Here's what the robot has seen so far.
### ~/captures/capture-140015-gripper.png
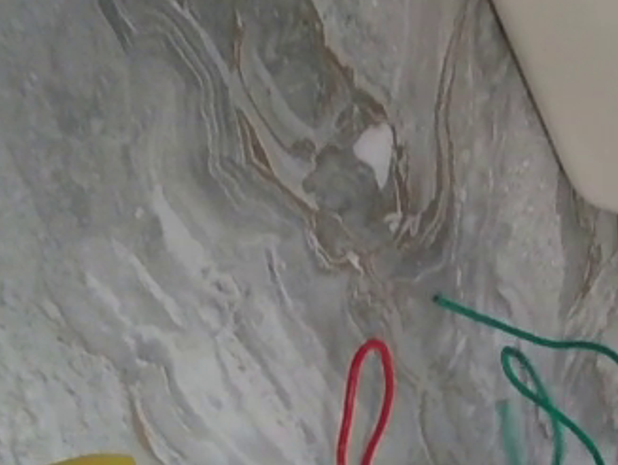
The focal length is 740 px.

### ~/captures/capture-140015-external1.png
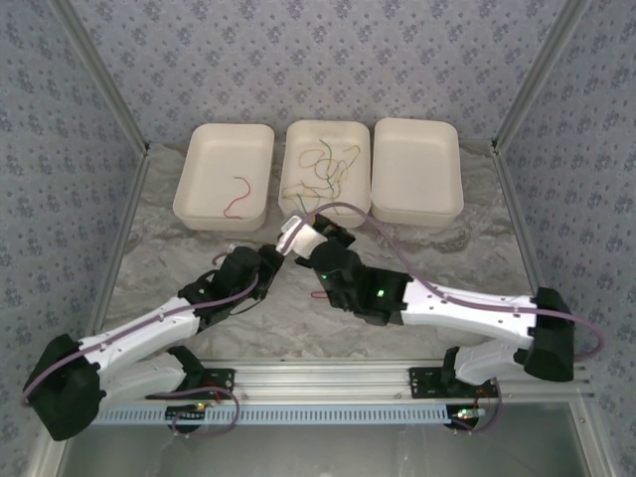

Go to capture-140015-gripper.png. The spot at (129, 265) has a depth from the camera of 189 mm.
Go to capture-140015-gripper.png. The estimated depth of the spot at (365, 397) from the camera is 267 mm.
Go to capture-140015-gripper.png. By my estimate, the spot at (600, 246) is 393 mm from the camera.
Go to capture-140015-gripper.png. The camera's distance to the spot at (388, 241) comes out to 259 mm.
